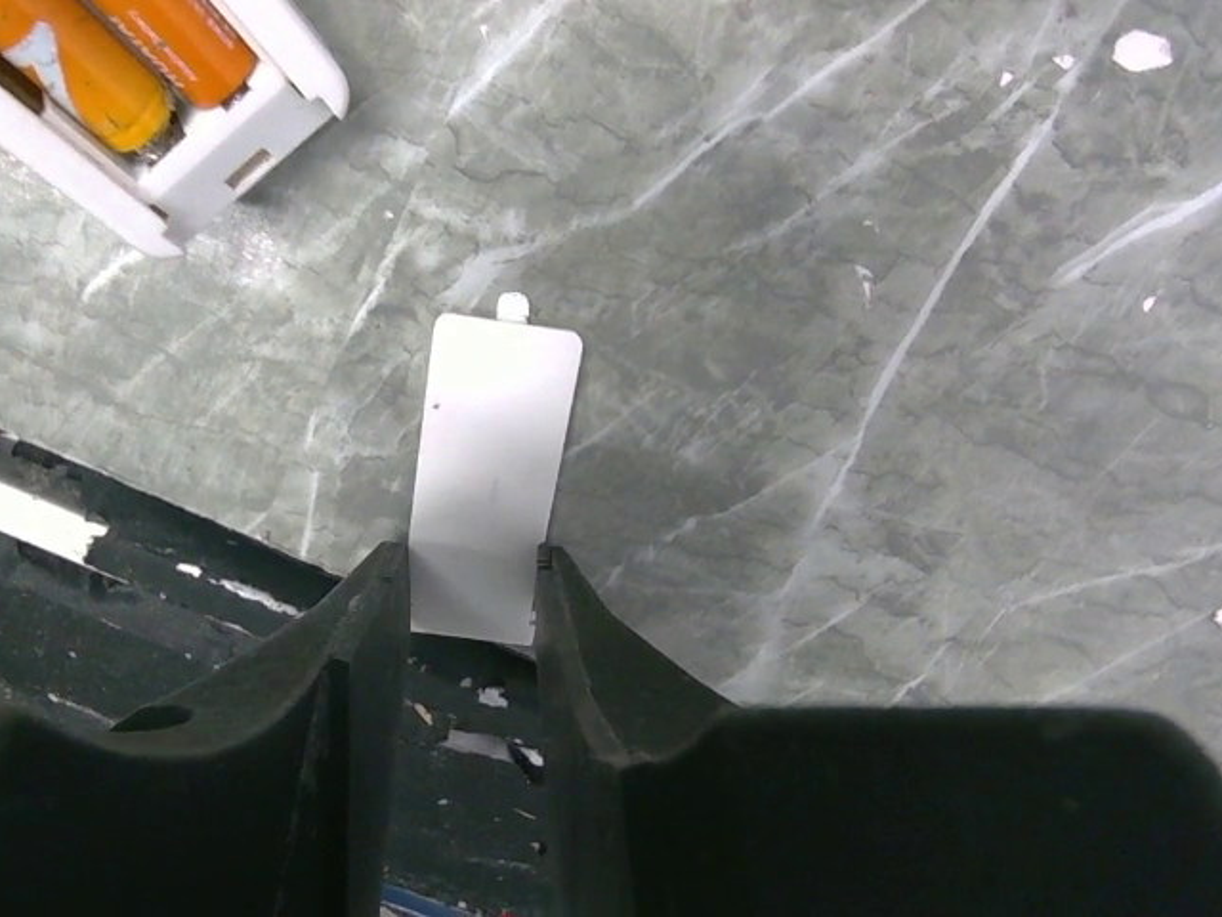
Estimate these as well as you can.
### I'm wondering whether the white cover plate near (x=501, y=381) is less wide than 10 millimetres.
No

